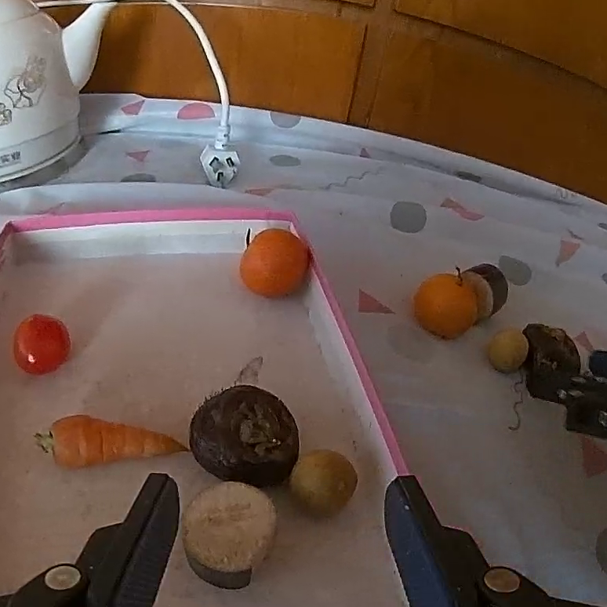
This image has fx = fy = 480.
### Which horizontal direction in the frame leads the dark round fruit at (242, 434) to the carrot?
left

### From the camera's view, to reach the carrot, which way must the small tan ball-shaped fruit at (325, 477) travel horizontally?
left

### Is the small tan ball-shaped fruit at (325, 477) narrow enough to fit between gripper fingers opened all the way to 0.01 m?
nope

